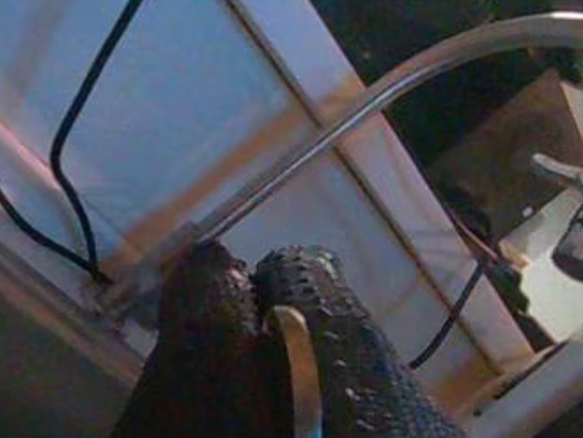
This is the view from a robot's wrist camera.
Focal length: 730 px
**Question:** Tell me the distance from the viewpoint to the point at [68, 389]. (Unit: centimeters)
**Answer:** From the lens, the point at [68, 389] is about 43.1 cm away.

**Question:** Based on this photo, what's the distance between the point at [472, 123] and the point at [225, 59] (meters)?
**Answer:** The estimated distance from the point at [225, 59] to the point at [472, 123] is 0.239 m.

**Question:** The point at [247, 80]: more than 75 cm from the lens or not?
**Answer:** nope

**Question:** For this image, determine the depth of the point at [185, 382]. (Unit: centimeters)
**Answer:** Relative to the camera, the point at [185, 382] sits at a depth of 6.5 cm.

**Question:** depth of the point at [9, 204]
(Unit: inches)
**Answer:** The distance from the camera to the point at [9, 204] is 17.1 in.

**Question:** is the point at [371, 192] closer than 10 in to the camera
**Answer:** nope

